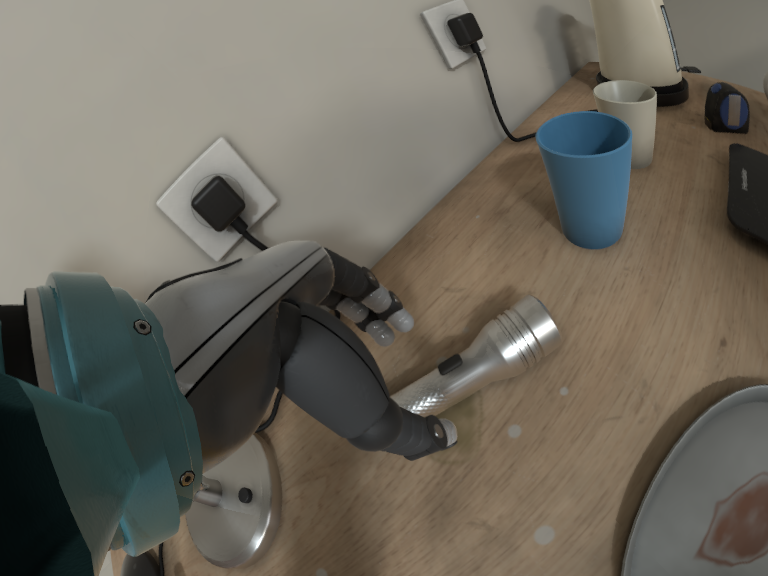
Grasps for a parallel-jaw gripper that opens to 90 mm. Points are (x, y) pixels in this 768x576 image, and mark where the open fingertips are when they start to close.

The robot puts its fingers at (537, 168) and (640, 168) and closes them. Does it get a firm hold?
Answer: Yes

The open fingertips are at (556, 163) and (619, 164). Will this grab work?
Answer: No

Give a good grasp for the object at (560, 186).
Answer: [[537, 166], [638, 163]]

